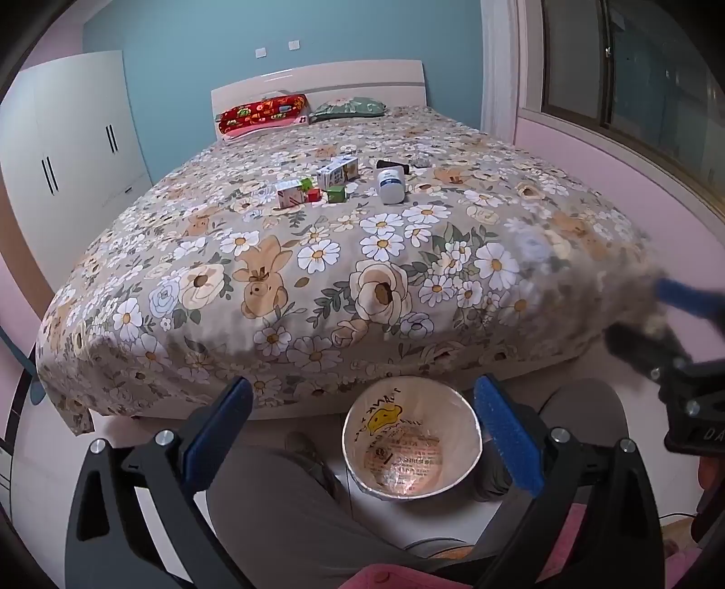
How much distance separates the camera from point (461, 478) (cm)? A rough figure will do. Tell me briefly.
Along the camera's viewing axis, point (461, 478) is 37 centimetres out.
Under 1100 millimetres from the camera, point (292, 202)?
Yes
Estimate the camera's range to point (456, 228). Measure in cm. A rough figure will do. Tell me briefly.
The distance between the lens and point (456, 228) is 41 centimetres.
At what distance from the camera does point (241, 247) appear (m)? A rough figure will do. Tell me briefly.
Point (241, 247) has a depth from the camera of 0.44 metres.
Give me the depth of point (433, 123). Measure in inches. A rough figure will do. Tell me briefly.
The estimated depth of point (433, 123) from the camera is 52 inches.
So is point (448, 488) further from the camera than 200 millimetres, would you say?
Yes
